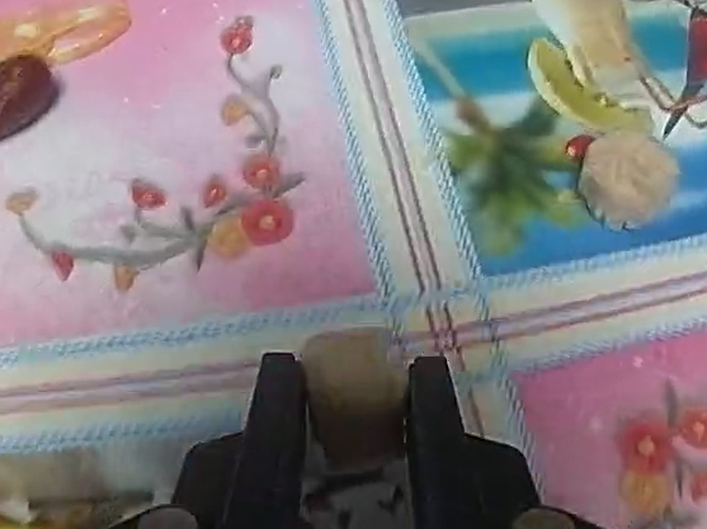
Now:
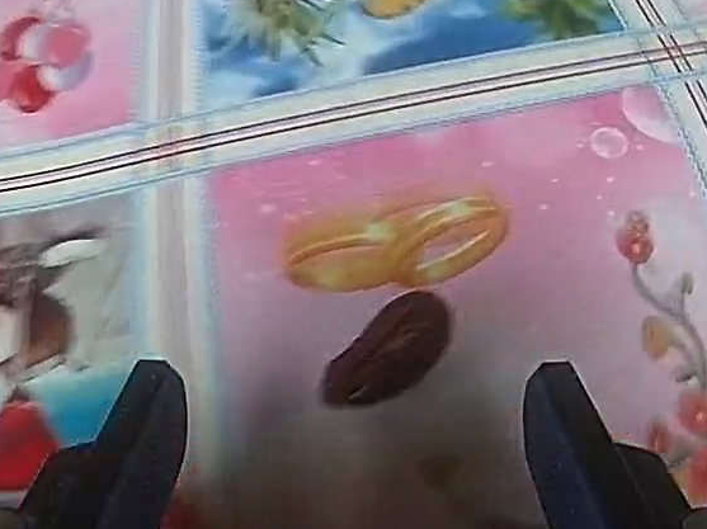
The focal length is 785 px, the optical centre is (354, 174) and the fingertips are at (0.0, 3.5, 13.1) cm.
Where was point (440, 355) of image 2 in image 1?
[43, 115]
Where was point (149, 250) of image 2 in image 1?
out of view
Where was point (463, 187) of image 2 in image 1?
out of view
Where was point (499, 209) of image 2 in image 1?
[126, 13]
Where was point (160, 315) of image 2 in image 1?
out of view
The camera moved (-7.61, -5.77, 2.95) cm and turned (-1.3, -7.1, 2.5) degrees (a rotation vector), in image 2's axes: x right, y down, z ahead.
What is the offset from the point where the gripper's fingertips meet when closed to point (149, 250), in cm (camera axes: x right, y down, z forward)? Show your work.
Match in image 1: out of view, so can't triangulate
Depth ≈ 19.7 cm
Right of the camera ≈ -5.3 cm
Down from the camera ≈ 2.0 cm
From the fingertips = (right, down, depth) - fingertips = (-5.3, 2.0, 19.7) - (0.0, 3.5, 13.1) = (-5.3, -1.5, 6.6) cm
Would closing now pinch that exact spot? no
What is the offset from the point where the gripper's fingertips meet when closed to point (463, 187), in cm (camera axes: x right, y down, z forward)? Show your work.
Match in image 1: out of view, so can't triangulate
Depth ≈ 19.8 cm
Right of the camera = (x - centre x) * depth / focal length = (463 - 354) * 19.8 / 785 = 2.7 cm
Down from the camera = (y - centre y) * depth / focal length = (187 - 174) * 19.8 / 785 = 0.3 cm
From the fingertips = (right, down, depth) - fingertips = (2.7, 0.3, 19.8) - (0.0, 3.5, 13.1) = (2.7, -3.2, 6.7) cm
Would closing now pinch that exact spot? no
